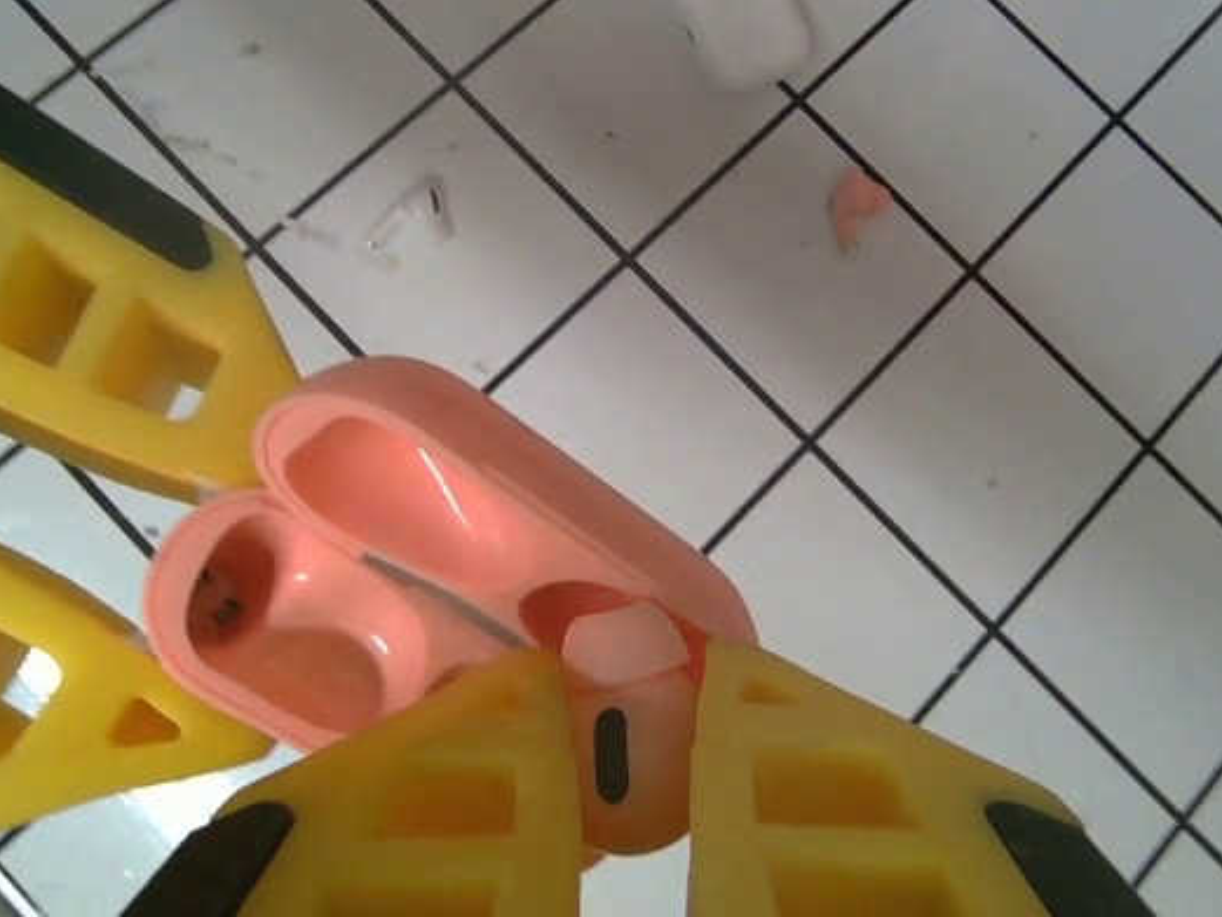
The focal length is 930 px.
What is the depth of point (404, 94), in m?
0.366
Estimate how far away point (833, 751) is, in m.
0.070
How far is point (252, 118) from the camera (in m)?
0.357
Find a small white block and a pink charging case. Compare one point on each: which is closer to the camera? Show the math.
Small white block: at (735, 1), depth ≈ 37.0 cm
Pink charging case: at (395, 465), depth ≈ 9.3 cm
Depths: 9.3 < 37.0
Answer: pink charging case
